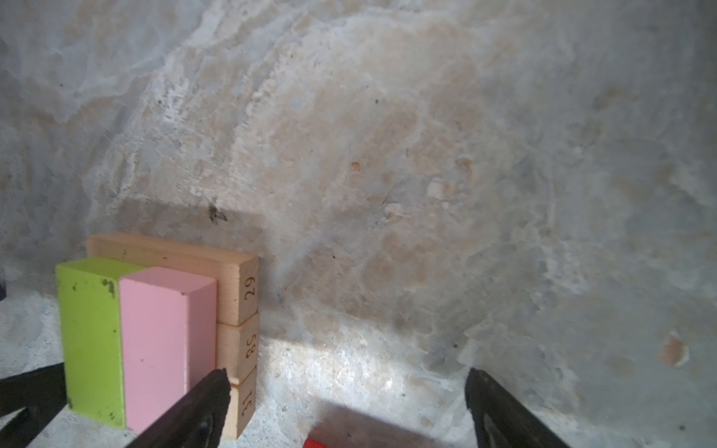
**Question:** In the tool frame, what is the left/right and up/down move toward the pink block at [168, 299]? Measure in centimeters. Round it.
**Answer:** 6 centimeters to the left, then 3 centimeters up

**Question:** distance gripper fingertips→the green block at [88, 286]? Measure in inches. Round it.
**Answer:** 4 inches

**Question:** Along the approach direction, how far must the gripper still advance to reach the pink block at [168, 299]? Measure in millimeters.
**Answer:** 8 millimeters

